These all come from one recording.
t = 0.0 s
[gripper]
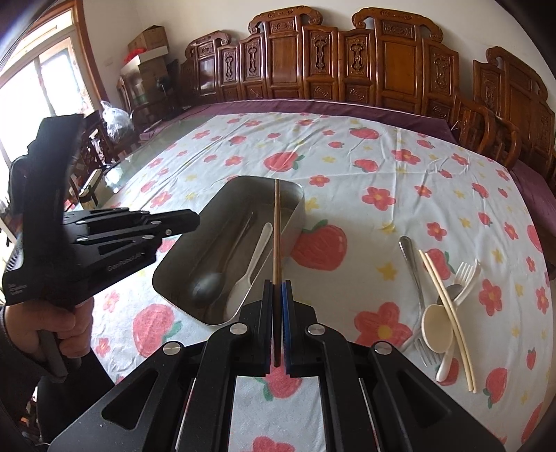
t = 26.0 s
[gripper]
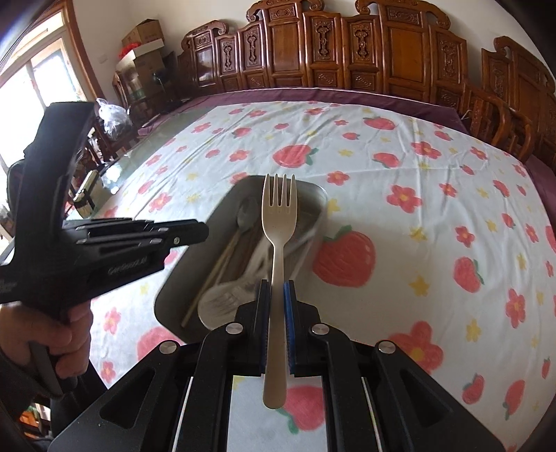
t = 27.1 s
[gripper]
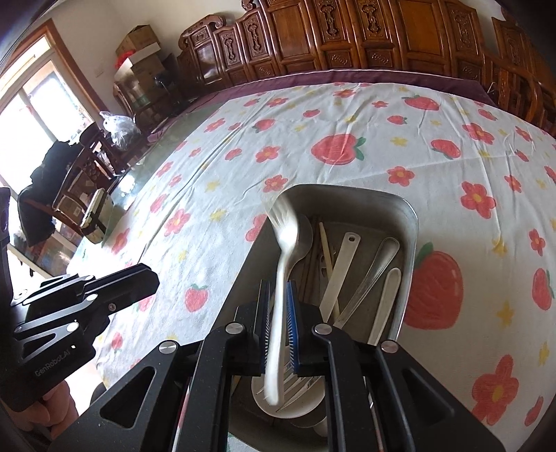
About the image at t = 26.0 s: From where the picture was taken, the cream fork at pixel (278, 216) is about 158 mm away.
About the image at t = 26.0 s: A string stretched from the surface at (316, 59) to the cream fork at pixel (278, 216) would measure 1248 mm.
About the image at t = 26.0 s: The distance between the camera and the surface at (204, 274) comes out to 245 mm.
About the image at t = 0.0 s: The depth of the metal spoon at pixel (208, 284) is 263 mm.
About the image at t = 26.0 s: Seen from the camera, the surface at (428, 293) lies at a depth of 186 mm.
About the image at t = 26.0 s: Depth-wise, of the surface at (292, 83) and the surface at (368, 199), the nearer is the surface at (368, 199).
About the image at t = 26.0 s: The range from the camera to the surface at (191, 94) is 1463 mm.
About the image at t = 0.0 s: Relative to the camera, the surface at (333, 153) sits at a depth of 422 mm.
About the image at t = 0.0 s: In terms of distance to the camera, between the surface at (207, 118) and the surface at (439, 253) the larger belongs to the surface at (207, 118).
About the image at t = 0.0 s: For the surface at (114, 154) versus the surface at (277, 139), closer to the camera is the surface at (277, 139).
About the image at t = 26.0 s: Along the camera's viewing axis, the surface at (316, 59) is 901 mm out.
